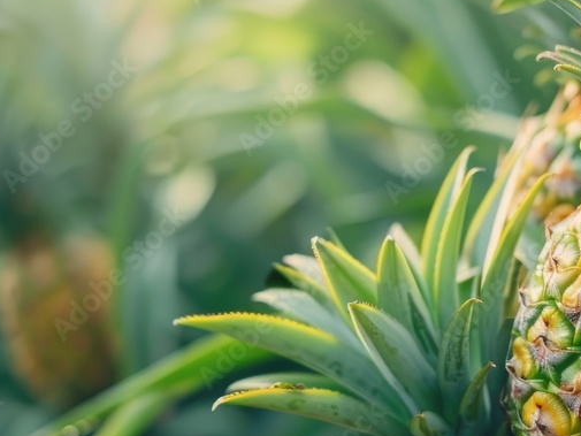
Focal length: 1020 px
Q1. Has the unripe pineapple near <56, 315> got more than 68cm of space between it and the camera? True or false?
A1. true

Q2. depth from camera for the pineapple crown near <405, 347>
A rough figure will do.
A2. around 50cm

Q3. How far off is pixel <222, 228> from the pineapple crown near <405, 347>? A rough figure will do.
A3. around 62cm

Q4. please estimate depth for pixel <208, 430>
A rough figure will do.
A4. around 96cm

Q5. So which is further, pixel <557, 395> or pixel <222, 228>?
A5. pixel <222, 228>

